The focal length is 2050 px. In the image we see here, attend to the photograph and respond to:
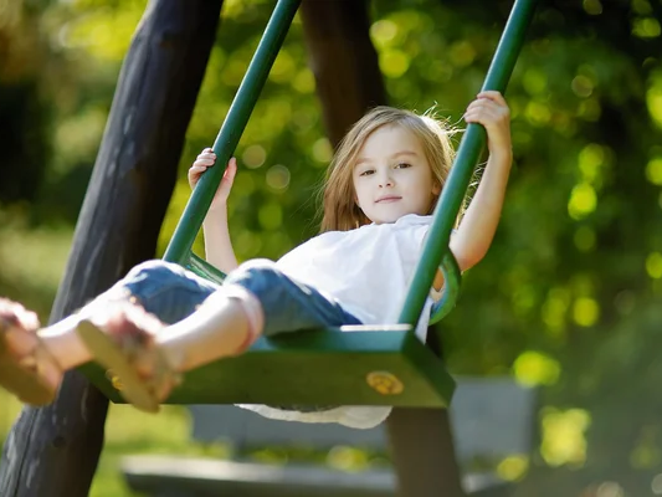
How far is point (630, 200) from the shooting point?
12699mm

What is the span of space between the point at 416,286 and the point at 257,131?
10.1m

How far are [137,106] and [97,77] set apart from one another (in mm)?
18331

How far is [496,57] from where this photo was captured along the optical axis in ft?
16.7

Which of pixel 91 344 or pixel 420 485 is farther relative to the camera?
pixel 420 485

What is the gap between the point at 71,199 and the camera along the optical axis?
2657cm

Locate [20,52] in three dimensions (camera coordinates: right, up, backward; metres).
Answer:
(-3.11, 1.96, -20.50)

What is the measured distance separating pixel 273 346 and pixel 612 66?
22.8 ft

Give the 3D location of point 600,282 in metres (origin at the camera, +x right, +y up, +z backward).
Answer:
(1.73, -0.22, -13.16)

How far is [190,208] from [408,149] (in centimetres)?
76

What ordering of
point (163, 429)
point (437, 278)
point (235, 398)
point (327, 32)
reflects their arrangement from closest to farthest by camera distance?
1. point (235, 398)
2. point (437, 278)
3. point (327, 32)
4. point (163, 429)

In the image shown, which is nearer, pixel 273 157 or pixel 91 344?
pixel 91 344

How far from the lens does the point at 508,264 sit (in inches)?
520

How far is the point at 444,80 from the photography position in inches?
523

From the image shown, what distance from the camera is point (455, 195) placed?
4718 mm

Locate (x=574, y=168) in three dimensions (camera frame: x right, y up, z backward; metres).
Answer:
(1.50, 0.49, -12.61)

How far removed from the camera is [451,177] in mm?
4754

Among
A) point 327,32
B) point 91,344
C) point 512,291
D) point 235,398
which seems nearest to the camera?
point 91,344

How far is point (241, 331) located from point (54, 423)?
2.32 metres

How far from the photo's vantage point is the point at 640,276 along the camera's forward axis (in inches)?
492

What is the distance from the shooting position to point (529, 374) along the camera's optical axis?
49.1ft

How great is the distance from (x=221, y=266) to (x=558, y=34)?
3.32 meters
